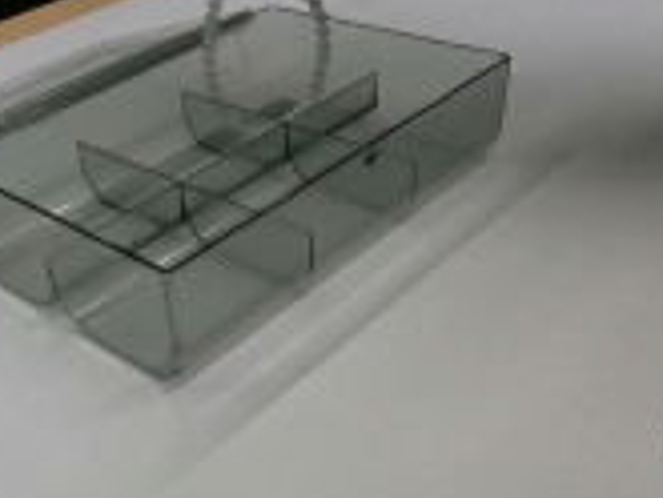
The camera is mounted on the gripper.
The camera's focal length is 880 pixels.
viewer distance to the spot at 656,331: 28.2 centimeters
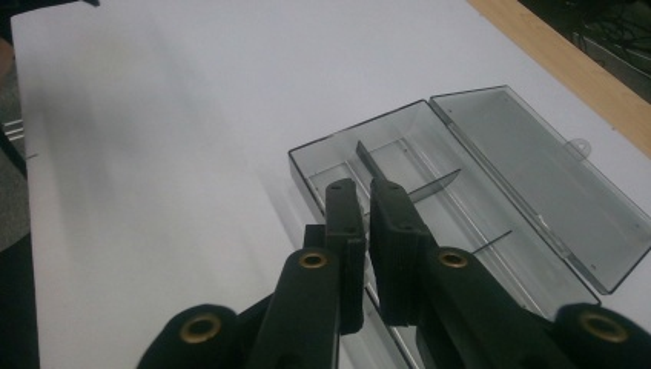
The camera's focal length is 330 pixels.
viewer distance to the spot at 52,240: 24.2 centimeters
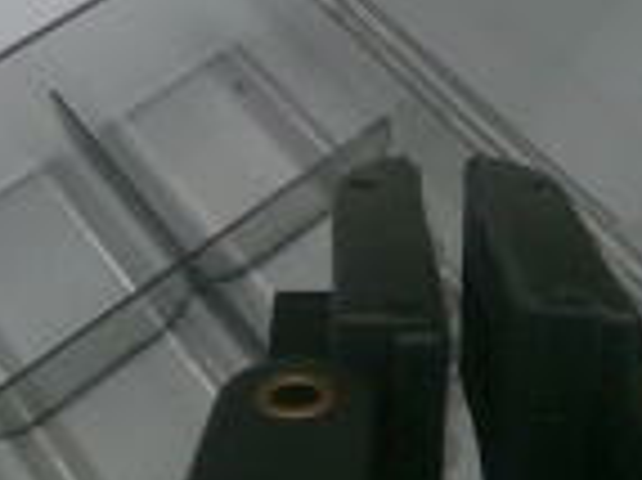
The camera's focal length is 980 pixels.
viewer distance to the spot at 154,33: 25.1 centimeters
